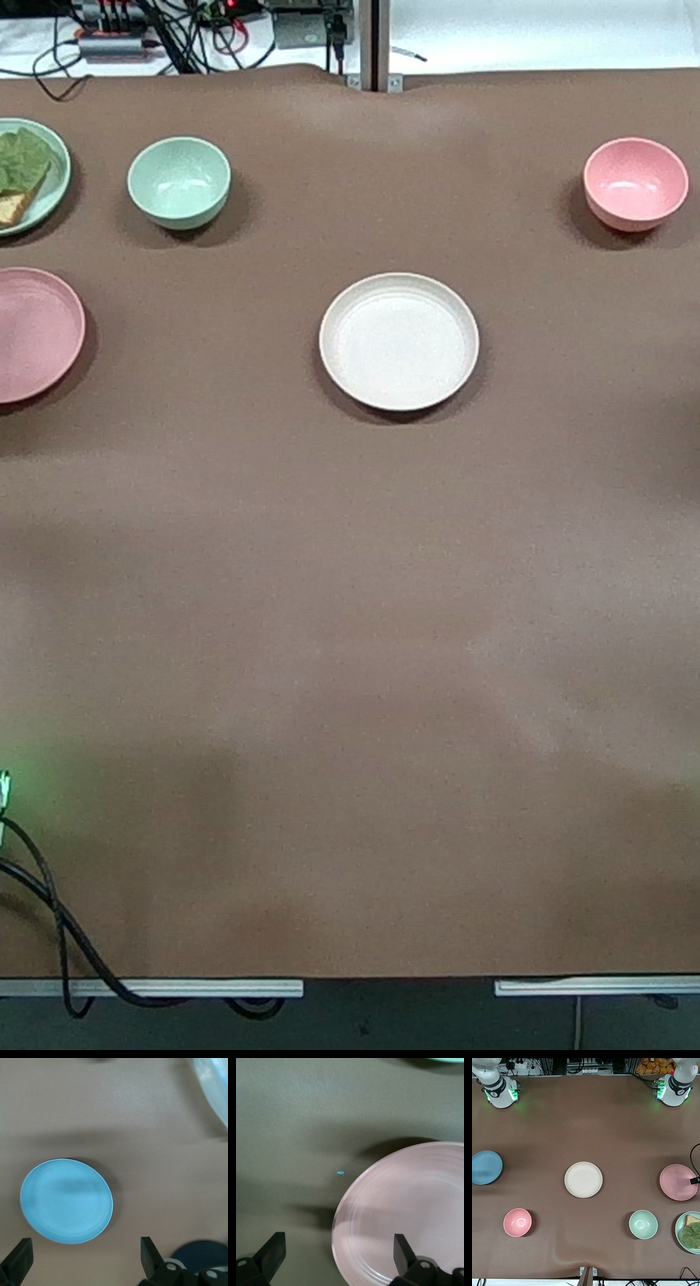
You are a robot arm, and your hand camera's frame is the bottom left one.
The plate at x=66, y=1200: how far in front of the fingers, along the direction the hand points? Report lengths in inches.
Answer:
10 inches
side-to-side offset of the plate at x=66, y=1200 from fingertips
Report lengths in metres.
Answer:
left 0.06 metres
